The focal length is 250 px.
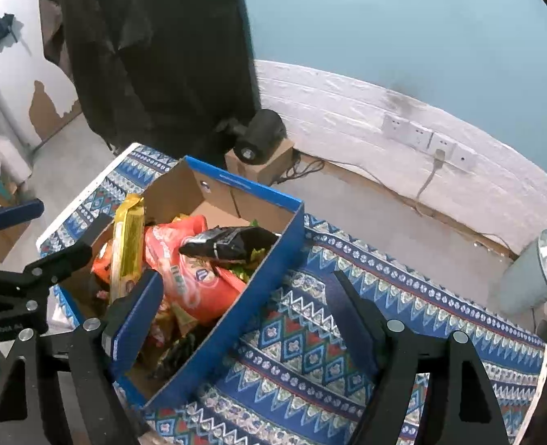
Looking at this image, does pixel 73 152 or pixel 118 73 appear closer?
pixel 118 73

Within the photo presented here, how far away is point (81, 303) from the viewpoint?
0.293m

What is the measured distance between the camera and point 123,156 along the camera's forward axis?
570 mm

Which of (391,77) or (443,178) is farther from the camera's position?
(443,178)

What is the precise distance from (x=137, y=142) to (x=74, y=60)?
343mm

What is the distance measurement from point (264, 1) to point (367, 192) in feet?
2.607

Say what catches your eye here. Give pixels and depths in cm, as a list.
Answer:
- blue patterned cloth (336, 373): 29.2 cm
- orange-red bag (190, 276): 27.9 cm
- blue-edged cardboard box (259, 274): 27.1 cm
- small carton (274, 165): 94.7 cm
- long gold pack (129, 239): 27.5 cm
- black pack (231, 247): 25.3 cm

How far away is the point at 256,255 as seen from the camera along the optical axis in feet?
0.993

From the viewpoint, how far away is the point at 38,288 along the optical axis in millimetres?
88

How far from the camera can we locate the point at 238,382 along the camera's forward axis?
275 millimetres

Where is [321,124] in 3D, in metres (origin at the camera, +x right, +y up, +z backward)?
(0.188, 0.361, -0.880)

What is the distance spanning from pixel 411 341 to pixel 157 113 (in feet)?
2.423

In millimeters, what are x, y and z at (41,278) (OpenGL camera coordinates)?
(-128, -35, -93)

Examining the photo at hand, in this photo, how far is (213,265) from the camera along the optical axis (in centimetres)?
30.3

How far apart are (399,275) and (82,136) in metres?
2.155

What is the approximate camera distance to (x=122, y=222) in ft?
0.890

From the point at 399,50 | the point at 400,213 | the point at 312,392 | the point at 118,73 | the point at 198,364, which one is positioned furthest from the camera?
the point at 400,213

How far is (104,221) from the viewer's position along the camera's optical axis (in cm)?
46.9
